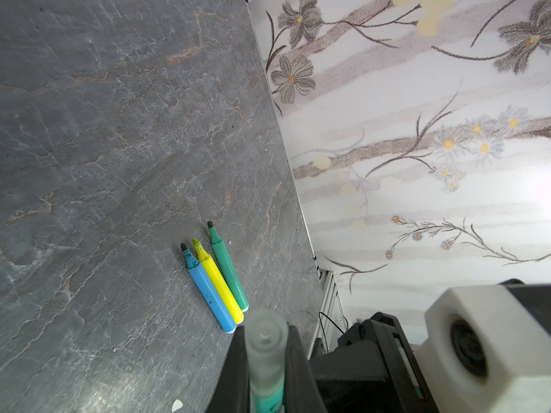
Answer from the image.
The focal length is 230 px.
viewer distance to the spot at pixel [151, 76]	23.3 centimetres
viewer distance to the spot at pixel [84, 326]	15.8 centimetres
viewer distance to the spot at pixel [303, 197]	65.8 centimetres
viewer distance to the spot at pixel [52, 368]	14.1 centimetres
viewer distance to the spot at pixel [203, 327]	25.0 centimetres
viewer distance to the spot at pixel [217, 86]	33.2 centimetres
